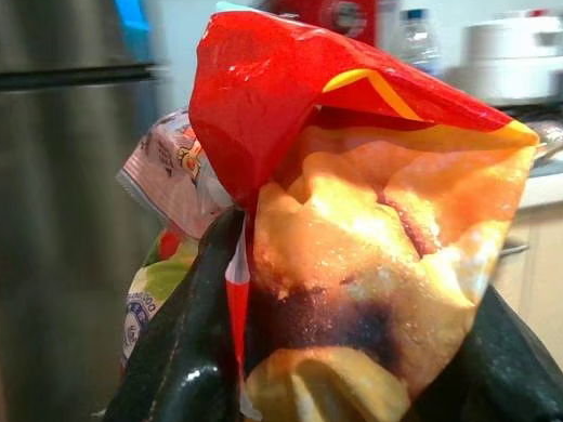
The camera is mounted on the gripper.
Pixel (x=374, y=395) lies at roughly 5.7 cm from the camera.
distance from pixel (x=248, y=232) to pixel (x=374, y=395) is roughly 2.8 cm
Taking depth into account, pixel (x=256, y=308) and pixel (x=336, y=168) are 2.3 cm apart.
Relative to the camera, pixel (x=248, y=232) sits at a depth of 6.6 cm.
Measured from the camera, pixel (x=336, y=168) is 6.5 cm away.
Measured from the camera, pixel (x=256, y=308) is 6.1 cm away.
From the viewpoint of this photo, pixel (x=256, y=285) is 6.2 cm away.
